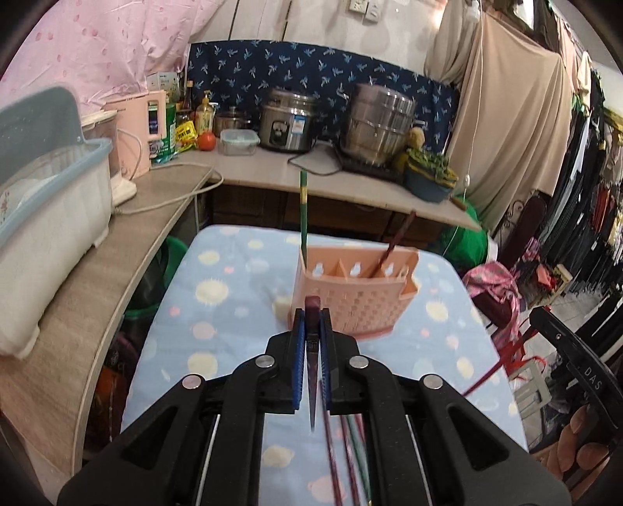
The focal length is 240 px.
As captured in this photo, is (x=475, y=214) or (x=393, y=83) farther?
(x=475, y=214)

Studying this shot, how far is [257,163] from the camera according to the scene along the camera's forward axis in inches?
31.39

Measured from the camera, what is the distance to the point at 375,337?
383 millimetres

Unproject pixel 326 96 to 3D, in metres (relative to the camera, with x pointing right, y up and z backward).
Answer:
(0.073, 0.777, -1.013)

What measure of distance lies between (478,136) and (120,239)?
5.023ft

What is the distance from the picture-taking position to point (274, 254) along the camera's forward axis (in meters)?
0.506

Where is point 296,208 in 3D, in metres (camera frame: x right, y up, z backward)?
(-0.057, 0.161, -0.858)

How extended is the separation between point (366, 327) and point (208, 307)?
10.38 inches

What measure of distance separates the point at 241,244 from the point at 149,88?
0.887m

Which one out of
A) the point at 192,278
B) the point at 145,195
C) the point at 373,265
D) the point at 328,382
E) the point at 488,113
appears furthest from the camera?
the point at 488,113

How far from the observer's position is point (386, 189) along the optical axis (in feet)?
2.836

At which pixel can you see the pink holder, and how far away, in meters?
(356, 300), 0.310 meters

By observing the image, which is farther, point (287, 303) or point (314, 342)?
point (287, 303)

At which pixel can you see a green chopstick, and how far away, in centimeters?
(303, 210), 28.6 centimeters

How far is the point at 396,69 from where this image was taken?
2.945 feet

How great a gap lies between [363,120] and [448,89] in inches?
27.43

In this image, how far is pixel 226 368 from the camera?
297mm

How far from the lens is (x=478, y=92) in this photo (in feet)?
2.645

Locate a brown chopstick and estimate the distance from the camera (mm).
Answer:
(393, 243), 334 mm

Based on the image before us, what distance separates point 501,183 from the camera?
1072 millimetres

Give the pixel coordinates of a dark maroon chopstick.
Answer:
[312,374]
